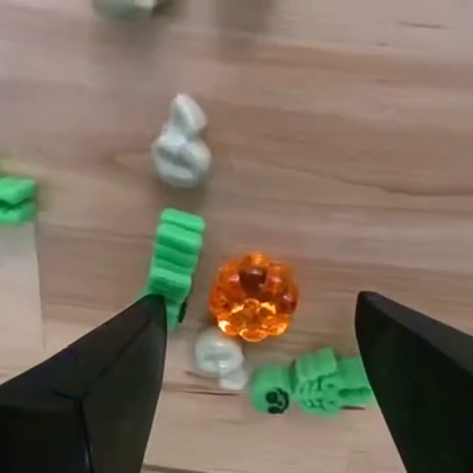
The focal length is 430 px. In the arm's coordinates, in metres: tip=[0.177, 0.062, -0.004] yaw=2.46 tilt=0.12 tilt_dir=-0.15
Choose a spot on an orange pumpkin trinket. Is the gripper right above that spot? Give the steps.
Orange pumpkin trinket: at (251, 296)
Where the gripper would land: (268, 308)
Gap right in the picture ~ -0.005 m
Gap up in the picture ~ 0.004 m
Picture right, in the arm's axes = (cos(yaw), sin(yaw)) = (cos(2.46), sin(2.46)) = (-0.777, 0.630)
Picture up, in the arm's axes = (-sin(yaw), cos(yaw)) = (-0.630, -0.777)
Move = gap right * picture right + gap up * picture up = -0.005 * (-0.777, 0.630) + 0.004 * (-0.630, -0.777) = (0.001, -0.006) m
Target = tip + move = (0.177, 0.062) + (0.001, -0.006) = (0.178, 0.056) m
Length of the move = sqrt(0.001**2 + (-0.006)**2) = 0.006 m
Lined up (within 0.02 m)? 0.006 < 0.02, so yes
